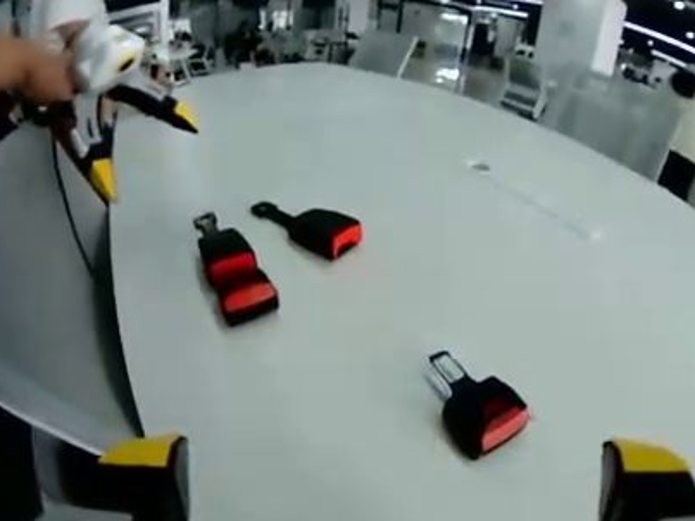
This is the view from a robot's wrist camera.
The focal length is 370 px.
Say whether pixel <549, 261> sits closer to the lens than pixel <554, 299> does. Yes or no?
No.

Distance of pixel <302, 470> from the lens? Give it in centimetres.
20.6 cm.

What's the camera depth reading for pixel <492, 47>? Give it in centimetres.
474.1 cm.

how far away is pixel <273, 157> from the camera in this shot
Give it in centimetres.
62.1 cm.

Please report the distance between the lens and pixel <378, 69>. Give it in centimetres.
162.9 cm.

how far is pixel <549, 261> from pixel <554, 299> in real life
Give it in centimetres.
7.7 cm.

